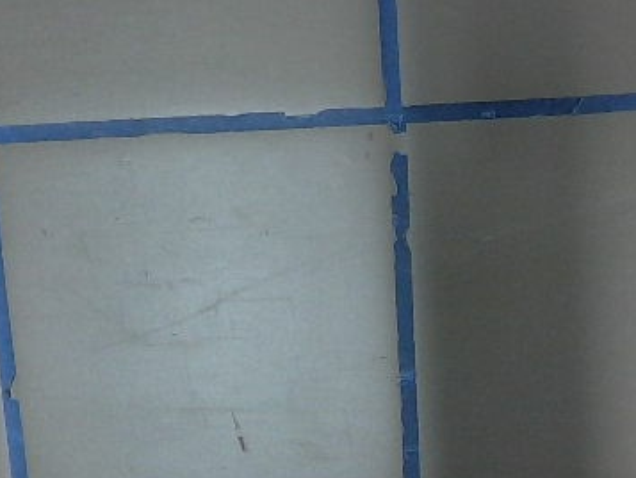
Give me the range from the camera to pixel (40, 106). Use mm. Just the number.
480
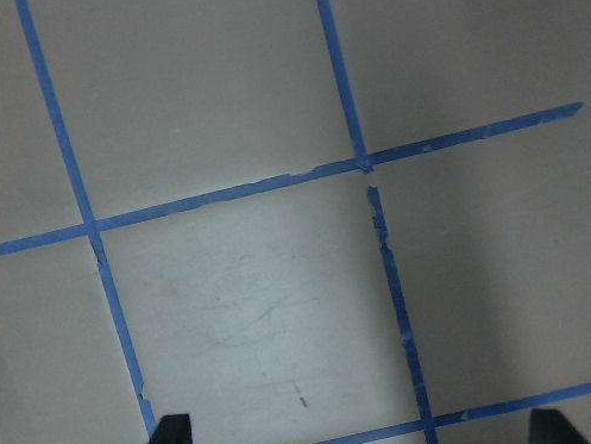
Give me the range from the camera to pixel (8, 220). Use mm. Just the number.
481
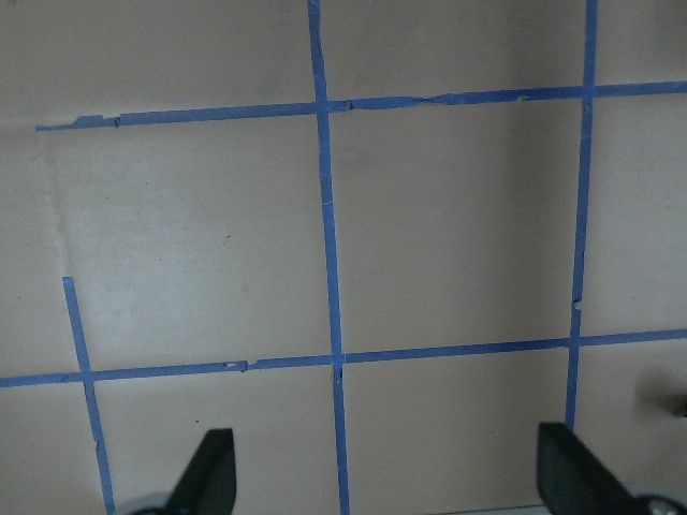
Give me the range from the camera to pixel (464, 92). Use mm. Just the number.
439
